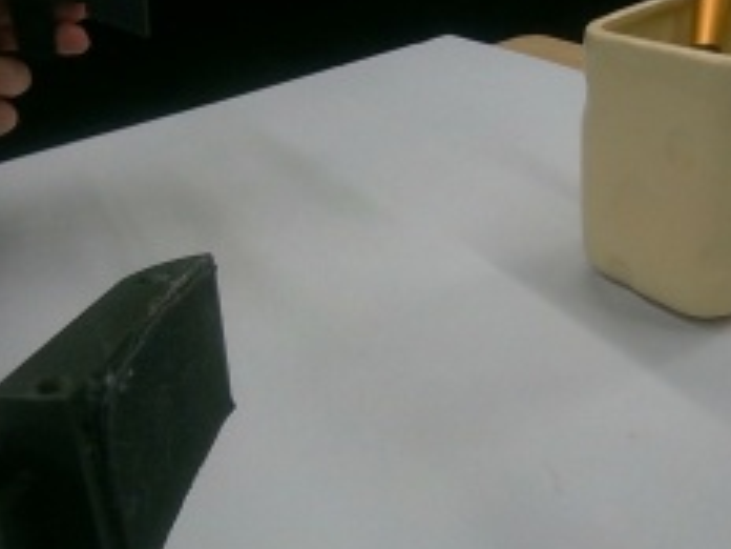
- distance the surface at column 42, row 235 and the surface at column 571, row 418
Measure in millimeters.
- 350 mm
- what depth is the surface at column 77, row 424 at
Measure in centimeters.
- 6.8 cm
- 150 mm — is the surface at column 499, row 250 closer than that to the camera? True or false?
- False
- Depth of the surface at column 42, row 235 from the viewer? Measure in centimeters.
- 44.7 cm
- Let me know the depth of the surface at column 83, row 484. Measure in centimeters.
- 6.9 cm
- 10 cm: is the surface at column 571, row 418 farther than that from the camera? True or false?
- True
